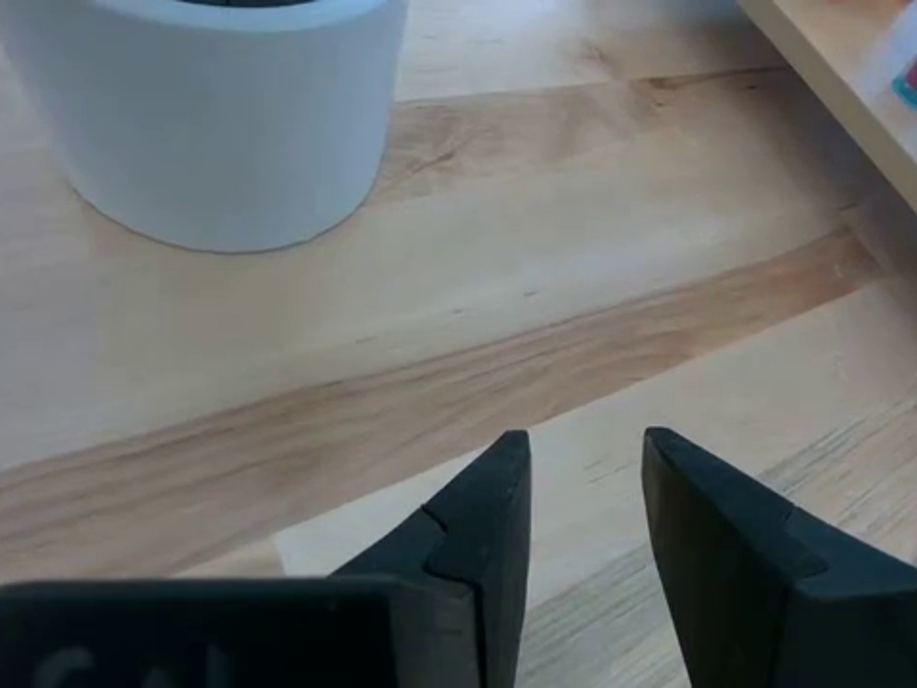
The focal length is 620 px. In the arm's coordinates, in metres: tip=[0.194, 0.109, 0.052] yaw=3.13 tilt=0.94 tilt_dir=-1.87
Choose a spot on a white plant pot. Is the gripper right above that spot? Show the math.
White plant pot: pixel (214, 106)
Going straight down, the gripper lands at: (485, 540)
Offset right in the image ≈ -0.078 m
Offset up in the image ≈ 0.071 m
Image right, in the arm's axes = (cos(yaw), sin(yaw)) = (cos(3.13), sin(3.13)) = (-1.000, 0.012)
Image up, in the arm's axes = (-sin(yaw), cos(yaw)) = (-0.012, -1.000)
Move = offset right × image right + offset up × image up = -0.078 × (-1.000, 0.012) + 0.071 × (-0.012, -1.000) = (0.077, -0.072) m
Goal = tip + move = (0.194, 0.109) + (0.077, -0.072) = (0.271, 0.037) m
Length of the move = √(0.077² + (-0.072)²) = 0.105 m
Lined up (within 0.02 m)? 0.105 ≥ 0.02, so no
